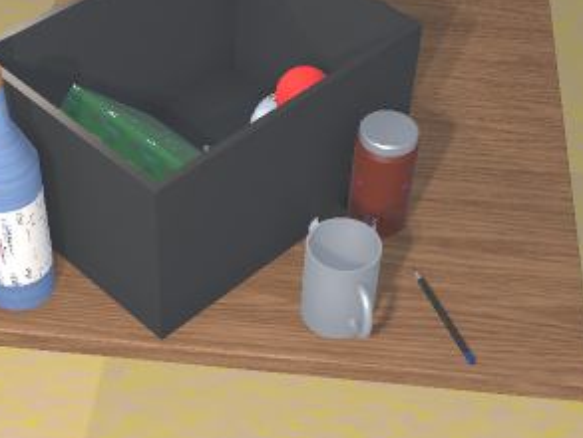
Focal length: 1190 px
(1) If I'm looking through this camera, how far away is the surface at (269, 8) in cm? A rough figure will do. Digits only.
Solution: 150
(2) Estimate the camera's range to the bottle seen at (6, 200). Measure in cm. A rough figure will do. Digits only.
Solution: 118
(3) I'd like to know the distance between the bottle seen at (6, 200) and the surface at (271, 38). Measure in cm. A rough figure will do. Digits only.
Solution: 48
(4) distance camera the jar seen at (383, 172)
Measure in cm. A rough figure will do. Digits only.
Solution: 132
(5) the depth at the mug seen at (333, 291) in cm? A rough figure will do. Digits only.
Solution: 124
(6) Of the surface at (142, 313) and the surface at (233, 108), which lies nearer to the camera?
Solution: surface at (142, 313)
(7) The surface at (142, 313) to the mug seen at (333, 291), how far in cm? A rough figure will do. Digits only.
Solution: 21
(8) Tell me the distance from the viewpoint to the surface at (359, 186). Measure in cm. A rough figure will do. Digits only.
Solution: 136
